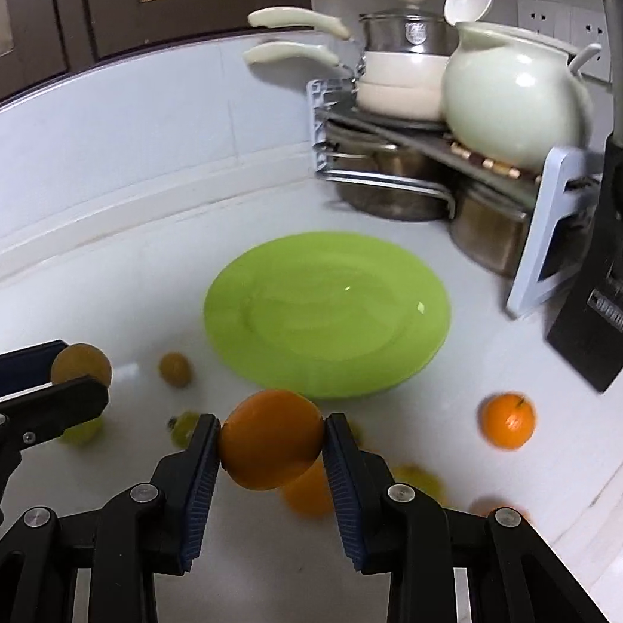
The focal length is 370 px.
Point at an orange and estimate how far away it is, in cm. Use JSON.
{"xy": [270, 437], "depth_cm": 10.6}
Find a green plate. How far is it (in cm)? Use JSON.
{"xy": [313, 313], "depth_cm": 33.2}
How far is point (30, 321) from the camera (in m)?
0.385
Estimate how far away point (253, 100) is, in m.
0.478
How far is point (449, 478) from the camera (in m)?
0.209
